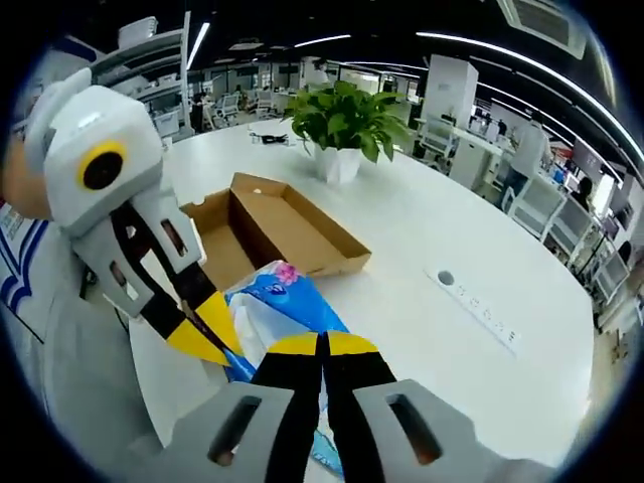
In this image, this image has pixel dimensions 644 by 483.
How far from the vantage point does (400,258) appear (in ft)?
1.426

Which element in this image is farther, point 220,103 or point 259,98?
point 259,98

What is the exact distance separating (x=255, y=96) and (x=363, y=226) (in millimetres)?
6307

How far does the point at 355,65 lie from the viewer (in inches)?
197.98

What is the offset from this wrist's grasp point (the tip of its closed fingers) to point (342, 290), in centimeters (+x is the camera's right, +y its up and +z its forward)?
(2.3, -3.8, 24.0)

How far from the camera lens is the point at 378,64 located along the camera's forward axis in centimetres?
468.9

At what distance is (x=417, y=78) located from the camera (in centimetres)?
427.1

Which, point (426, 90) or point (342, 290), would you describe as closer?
point (342, 290)

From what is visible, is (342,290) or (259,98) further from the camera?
(259,98)

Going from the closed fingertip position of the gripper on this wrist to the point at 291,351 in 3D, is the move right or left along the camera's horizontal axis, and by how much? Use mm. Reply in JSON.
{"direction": "left", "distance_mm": 25}

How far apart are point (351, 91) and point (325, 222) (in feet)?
1.194

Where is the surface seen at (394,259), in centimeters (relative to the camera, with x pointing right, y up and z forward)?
(15.2, -4.6, 43.1)

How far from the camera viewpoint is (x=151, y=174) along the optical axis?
9.0cm

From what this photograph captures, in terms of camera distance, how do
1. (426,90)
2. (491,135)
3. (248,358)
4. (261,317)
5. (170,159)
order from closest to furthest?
1. (248,358)
2. (261,317)
3. (170,159)
4. (491,135)
5. (426,90)

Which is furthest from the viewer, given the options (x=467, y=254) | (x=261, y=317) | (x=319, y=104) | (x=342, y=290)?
(x=319, y=104)

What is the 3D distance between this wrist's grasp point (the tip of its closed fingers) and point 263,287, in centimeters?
6.3

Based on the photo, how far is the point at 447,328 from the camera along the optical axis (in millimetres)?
306

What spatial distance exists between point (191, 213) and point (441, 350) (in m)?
0.554

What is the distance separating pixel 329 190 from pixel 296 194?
0.149m

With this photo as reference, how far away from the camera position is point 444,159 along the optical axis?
266.6cm

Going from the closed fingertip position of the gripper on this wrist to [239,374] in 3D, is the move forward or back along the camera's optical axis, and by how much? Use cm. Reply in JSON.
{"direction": "back", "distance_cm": 2.2}

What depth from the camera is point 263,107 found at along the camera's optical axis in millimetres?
5043

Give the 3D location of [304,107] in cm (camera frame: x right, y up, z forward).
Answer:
(-5.3, 36.5, 51.2)

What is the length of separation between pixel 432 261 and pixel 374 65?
701.3 centimetres

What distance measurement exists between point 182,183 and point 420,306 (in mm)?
838

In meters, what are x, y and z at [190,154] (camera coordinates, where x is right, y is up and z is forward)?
(-0.707, 0.444, 0.906)

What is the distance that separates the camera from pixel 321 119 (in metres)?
0.527
